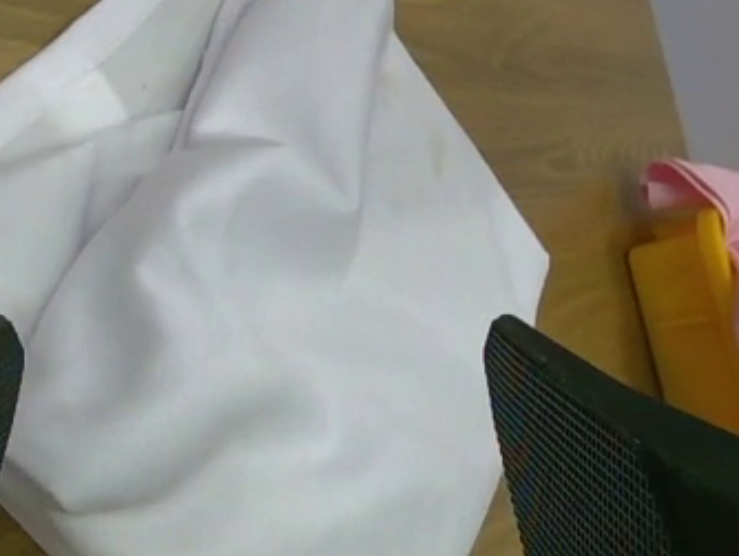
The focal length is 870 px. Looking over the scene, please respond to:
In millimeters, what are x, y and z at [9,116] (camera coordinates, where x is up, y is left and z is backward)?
(44, 99, -227)

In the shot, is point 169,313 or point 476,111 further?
point 476,111

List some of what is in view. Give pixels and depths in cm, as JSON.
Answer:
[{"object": "bin", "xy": [689, 328], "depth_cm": 54.8}, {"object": "shirt", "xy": [235, 328], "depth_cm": 21.8}]

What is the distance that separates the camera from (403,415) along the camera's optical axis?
294 millimetres

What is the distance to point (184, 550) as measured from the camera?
0.208 meters

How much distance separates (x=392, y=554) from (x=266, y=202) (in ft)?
0.391

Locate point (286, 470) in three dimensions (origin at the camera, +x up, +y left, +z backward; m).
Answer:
(-0.052, 0.023, -0.239)

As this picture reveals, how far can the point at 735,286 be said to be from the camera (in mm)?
520

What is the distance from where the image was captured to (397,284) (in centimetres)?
31.4

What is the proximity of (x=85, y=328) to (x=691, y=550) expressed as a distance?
0.151 m

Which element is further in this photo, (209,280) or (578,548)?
(209,280)

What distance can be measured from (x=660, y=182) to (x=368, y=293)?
1.111 ft

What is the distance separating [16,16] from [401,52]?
142 millimetres

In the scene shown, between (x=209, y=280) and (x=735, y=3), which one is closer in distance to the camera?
(x=209, y=280)

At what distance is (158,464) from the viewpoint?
19.4 cm

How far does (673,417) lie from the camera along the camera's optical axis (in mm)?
102

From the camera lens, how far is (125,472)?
0.612ft

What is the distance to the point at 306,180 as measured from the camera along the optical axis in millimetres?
248
